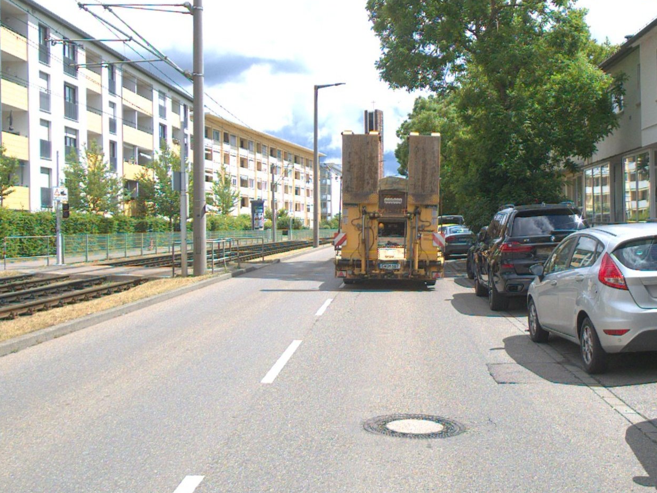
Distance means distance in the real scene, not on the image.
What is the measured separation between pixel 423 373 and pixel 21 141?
45484 millimetres

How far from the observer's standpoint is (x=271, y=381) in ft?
27.8

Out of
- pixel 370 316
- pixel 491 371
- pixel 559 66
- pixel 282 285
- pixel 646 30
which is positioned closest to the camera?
pixel 491 371

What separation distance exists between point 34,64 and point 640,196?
37503 mm

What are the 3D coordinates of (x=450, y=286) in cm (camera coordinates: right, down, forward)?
(292, 92, 2028)

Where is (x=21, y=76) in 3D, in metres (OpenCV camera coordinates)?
(-17.69, -9.39, 50.99)

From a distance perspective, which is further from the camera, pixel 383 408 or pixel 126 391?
pixel 126 391

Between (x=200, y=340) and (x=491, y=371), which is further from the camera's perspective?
(x=200, y=340)

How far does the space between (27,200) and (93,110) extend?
13.7 meters

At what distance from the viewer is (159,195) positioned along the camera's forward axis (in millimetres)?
71317

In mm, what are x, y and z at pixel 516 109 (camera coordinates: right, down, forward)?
(5966, -4148, 26668)

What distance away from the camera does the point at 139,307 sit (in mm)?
15144

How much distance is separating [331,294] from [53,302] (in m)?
5.66

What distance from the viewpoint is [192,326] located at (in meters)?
12.9

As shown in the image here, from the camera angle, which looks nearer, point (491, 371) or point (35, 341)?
point (491, 371)

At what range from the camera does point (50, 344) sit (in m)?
11.0

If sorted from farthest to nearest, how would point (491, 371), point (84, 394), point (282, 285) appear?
1. point (282, 285)
2. point (491, 371)
3. point (84, 394)

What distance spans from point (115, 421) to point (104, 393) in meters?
1.07

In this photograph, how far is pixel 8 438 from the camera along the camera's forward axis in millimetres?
6404

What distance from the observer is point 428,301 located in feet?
55.4

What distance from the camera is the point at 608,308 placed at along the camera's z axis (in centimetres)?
833

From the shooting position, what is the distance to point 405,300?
1719cm

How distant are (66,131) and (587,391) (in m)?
52.4
